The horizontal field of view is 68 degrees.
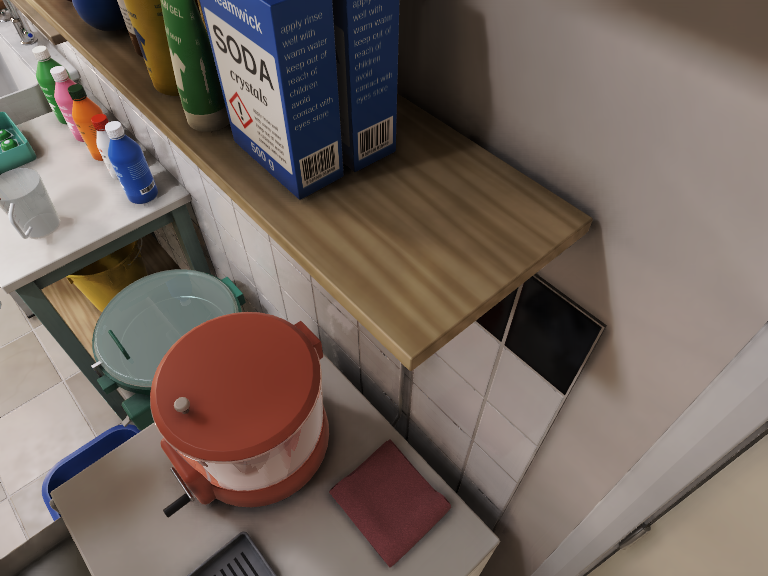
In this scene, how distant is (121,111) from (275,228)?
1.43 metres

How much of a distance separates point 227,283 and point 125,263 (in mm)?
461

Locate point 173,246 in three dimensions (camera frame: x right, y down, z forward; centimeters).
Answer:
(-81.1, -16.0, 217.4)

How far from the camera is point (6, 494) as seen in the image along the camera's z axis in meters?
1.82

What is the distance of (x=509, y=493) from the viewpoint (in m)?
0.95

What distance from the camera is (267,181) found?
0.52 meters

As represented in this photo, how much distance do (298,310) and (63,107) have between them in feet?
3.01

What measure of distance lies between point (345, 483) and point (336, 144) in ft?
2.37

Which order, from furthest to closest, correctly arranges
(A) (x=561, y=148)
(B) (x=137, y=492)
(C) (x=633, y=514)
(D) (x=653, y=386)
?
1. (B) (x=137, y=492)
2. (C) (x=633, y=514)
3. (D) (x=653, y=386)
4. (A) (x=561, y=148)

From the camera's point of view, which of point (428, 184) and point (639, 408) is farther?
point (639, 408)

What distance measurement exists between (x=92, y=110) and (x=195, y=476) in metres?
1.09

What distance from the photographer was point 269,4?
36.7 centimetres

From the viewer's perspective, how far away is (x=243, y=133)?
520 millimetres

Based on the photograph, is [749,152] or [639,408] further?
[639,408]

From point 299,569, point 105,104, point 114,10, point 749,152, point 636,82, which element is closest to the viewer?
point 749,152

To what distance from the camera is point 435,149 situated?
0.55 metres

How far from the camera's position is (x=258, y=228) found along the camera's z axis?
4.066 ft

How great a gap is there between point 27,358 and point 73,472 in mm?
608

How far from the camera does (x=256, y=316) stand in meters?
0.98

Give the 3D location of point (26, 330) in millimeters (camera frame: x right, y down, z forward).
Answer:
(-1401, 167, 2214)

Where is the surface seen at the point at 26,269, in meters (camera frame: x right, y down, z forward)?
(-0.863, -0.045, 1.363)

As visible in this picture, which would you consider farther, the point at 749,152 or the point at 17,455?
the point at 17,455

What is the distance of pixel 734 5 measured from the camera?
33.2 cm
